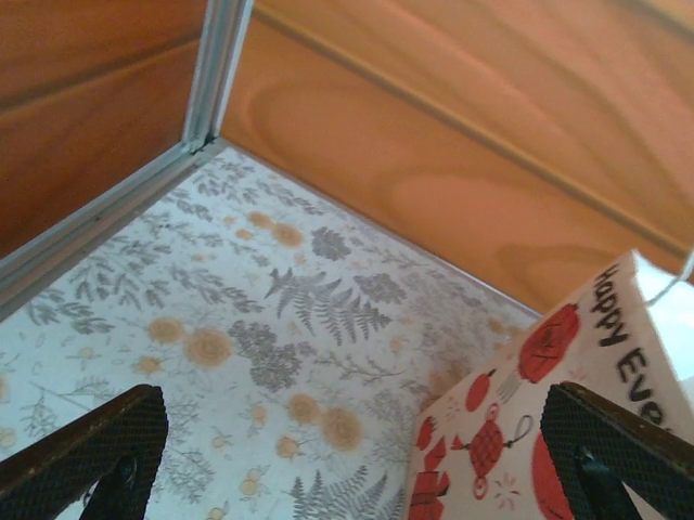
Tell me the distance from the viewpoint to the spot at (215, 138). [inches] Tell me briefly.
Approximately 26.0 in.
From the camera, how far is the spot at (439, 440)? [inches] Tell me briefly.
14.2 in from the camera.
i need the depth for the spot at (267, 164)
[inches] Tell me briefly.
Its depth is about 25.4 in.
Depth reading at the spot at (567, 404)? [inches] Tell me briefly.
Depth: 3.4 in.
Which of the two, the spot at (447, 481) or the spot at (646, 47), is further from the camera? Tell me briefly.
I'd go with the spot at (646, 47).
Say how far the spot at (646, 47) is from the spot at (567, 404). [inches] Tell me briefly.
Around 21.3 in.
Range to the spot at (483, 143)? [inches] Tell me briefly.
22.5 in or so.
